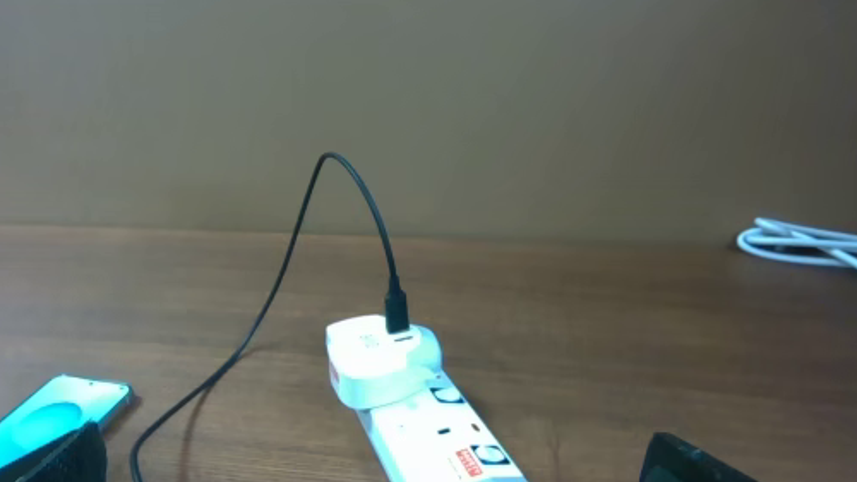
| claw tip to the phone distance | 35.7 centimeters |
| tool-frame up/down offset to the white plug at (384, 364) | down: 13.1 centimeters |
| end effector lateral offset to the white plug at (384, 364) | right: 0.5 centimeters |
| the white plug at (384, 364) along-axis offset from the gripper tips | 21.0 centimeters |
